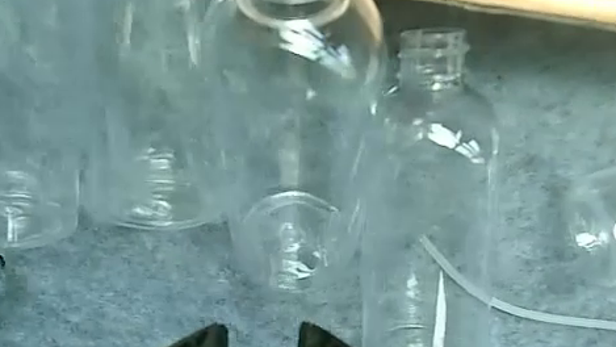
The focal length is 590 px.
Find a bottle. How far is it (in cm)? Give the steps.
Position in the image: (434, 146)
Endpoints: (367, 208), (494, 214)
Apparent size = sqrt((494 - 367)^2 + (214 - 208)^2) = 127 px
Real size: about 4.4 cm
Distance from the camera = focal length * real size / apparent size = 590 * 4.4 / 127 = 20.4 cm
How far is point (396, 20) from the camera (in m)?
0.182
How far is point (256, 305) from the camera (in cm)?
22.6
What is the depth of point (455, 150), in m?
0.198
